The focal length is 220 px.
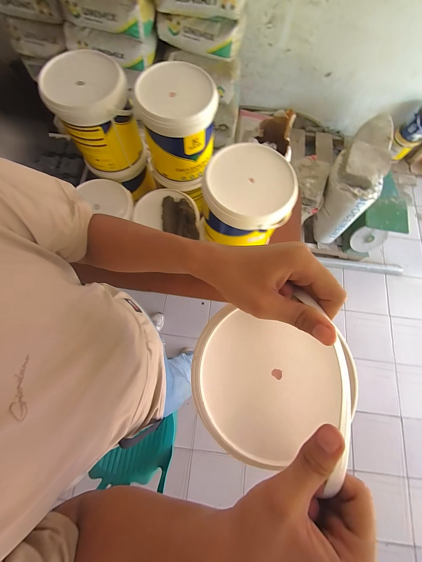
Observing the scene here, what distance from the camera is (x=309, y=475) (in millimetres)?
154

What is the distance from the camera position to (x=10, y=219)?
222 millimetres

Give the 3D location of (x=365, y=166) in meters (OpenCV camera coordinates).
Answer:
(0.743, -0.554, 1.070)

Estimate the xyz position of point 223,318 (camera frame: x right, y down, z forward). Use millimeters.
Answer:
(15, 43, 255)

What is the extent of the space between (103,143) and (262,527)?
71.4 centimetres

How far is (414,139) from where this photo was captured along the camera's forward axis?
1615 millimetres

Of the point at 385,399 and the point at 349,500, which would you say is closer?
the point at 349,500

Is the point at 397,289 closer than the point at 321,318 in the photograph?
No

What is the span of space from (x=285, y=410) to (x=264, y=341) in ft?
0.246

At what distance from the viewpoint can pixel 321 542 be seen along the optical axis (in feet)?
0.479

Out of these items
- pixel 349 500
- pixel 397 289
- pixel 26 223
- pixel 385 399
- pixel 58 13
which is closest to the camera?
pixel 349 500

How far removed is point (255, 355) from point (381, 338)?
5.148 feet

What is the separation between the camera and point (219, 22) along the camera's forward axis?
0.862 meters

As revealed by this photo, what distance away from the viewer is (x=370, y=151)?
3.611 ft

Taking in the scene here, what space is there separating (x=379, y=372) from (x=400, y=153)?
5.296 feet

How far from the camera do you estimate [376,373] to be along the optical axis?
1360mm

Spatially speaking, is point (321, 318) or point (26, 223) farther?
point (26, 223)

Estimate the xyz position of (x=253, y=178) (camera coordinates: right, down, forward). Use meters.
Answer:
(0.082, -0.200, 0.434)

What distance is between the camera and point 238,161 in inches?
17.16

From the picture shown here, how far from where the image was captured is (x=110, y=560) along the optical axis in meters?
0.219

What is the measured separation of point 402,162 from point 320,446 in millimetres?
2466

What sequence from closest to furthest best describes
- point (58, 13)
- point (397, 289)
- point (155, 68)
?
point (155, 68), point (58, 13), point (397, 289)

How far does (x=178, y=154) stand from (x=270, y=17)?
4.536 ft
